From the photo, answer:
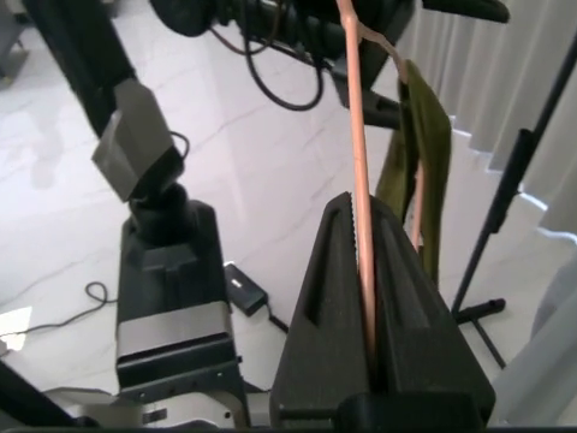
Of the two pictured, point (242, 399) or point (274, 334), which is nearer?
point (242, 399)

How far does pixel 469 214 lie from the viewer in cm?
158.0

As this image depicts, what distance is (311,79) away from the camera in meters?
2.48

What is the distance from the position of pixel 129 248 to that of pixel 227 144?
4.893 feet

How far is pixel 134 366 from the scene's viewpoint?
1.645 ft

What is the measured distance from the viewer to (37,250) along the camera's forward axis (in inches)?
65.42

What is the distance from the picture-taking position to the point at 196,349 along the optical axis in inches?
20.28

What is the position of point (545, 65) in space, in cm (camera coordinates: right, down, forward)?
(94.6, -55.8, 133.7)

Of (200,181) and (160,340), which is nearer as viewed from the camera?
(160,340)

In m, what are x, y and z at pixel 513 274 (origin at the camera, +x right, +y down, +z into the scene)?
(0.836, 0.216, 1.363)

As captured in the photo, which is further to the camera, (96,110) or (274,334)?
(274,334)

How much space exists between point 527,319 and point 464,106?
3.575ft

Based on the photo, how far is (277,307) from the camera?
1.36 metres

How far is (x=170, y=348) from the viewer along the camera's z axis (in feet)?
1.68

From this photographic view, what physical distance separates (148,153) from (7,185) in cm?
186.0

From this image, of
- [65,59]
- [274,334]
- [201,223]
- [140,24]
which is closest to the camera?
[65,59]

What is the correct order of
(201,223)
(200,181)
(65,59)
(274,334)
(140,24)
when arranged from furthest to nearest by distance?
(140,24) > (200,181) > (274,334) > (201,223) > (65,59)

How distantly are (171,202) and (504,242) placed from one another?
4.461ft

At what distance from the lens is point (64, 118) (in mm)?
2385

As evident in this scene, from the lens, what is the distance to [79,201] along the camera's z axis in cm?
186.0

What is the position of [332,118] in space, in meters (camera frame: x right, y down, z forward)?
(0.253, -0.555, 2.182)

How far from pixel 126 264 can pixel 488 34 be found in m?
1.70

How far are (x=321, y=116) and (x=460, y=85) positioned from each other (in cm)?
75.4
